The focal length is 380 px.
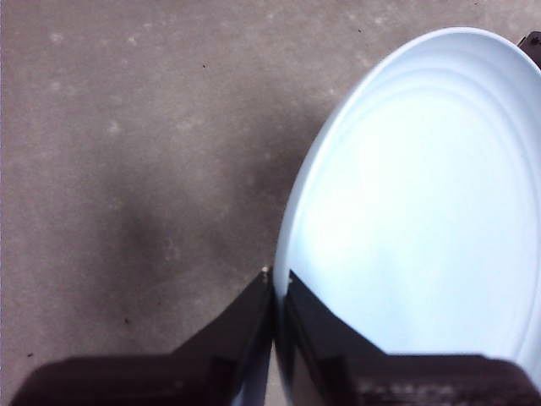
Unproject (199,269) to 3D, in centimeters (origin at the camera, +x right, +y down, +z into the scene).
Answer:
(-7.1, 6.0, 35.1)

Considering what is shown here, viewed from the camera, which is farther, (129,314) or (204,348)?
(129,314)

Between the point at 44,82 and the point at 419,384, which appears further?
the point at 44,82

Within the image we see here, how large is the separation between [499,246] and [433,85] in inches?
3.76

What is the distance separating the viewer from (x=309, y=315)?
94mm

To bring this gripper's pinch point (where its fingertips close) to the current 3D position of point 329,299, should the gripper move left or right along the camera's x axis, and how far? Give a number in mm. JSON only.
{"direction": "right", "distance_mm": 20}

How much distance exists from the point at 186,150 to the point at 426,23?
1.361 feet

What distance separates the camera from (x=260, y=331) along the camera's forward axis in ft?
0.316

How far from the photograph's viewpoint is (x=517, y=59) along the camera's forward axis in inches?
7.03

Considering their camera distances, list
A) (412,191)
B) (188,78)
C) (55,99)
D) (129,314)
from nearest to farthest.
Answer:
(412,191) < (129,314) < (55,99) < (188,78)

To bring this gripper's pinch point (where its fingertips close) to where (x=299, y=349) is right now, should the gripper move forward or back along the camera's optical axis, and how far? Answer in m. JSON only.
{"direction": "back", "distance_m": 0.032}

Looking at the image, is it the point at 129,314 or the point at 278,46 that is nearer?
the point at 129,314

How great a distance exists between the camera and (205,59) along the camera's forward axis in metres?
0.469

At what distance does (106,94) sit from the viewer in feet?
1.386

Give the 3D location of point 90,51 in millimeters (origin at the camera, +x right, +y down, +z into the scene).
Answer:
(-215, -176, 445)

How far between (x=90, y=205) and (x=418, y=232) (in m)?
0.305

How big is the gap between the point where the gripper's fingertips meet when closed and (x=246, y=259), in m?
0.241

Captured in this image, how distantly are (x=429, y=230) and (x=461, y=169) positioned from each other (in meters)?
0.035

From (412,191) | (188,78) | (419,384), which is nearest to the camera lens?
(419,384)

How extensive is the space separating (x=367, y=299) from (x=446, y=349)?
0.191 feet

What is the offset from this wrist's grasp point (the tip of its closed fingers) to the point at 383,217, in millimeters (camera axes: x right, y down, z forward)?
(45, -24, 41)

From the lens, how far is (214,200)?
38.4cm

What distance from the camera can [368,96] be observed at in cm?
15.3

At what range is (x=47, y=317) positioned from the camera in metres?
0.314

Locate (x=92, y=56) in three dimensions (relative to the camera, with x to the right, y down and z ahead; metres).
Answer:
(-0.211, -0.169, 0.443)

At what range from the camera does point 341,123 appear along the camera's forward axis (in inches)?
5.68

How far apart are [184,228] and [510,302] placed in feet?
0.879
